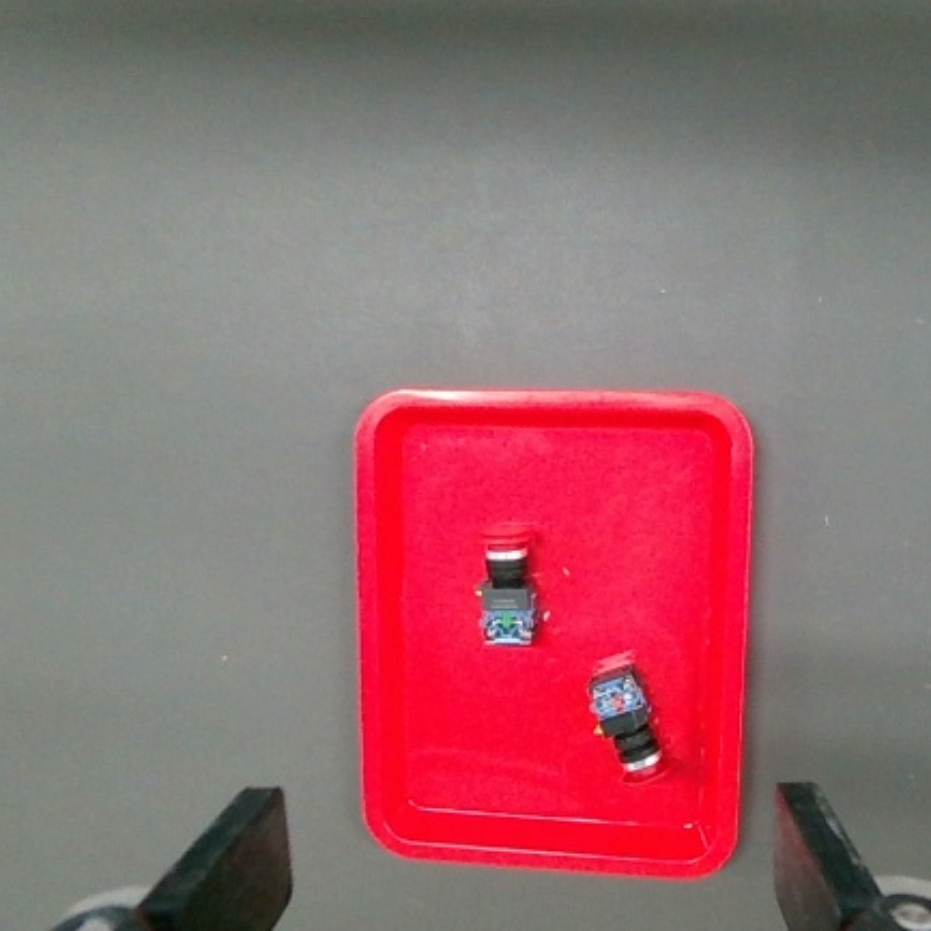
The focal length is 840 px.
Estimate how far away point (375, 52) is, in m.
0.557
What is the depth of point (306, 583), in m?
0.608
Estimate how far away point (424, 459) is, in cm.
58.7
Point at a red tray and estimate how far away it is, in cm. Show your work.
Location: (487, 768)
Opposite edges: (553, 392), (553, 867)
Apparent span = 867 - 392 = 475 px
Real span: about 33.4 cm
Distance from the camera = focal length * real span / apparent span = 840 * 33.4 / 475 = 59.1 cm
